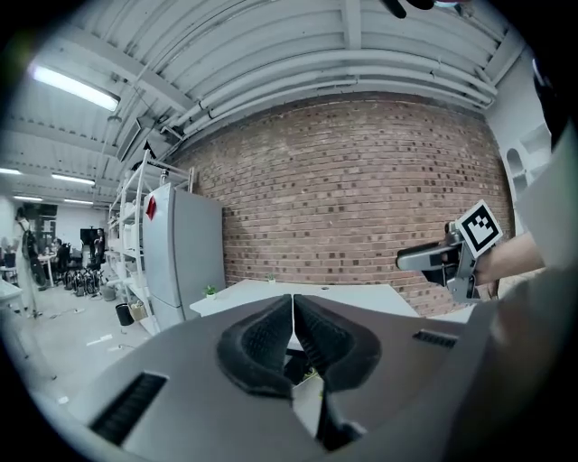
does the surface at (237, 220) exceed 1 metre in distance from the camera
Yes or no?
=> yes
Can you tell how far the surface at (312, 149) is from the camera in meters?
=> approx. 1.046 metres
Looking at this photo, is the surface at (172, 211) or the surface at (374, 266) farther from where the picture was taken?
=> the surface at (374, 266)
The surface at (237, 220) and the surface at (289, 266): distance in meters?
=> approx. 0.645 metres
